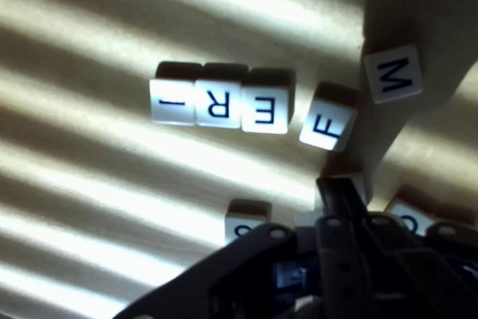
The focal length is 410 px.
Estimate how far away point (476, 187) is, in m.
0.167
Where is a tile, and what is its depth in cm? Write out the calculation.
Pixel: (391, 64)
Edges: (368, 79), (420, 68)
Apparent size = sqrt((420 - 368)^2 + (79 - 68)^2) = 53 px
Actual size ≈ 1.9 cm
Depth = focal length * actual size / apparent size = 410 * 1.9 / 53 = 14.7 cm
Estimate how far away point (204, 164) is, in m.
0.177
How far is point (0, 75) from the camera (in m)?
0.173
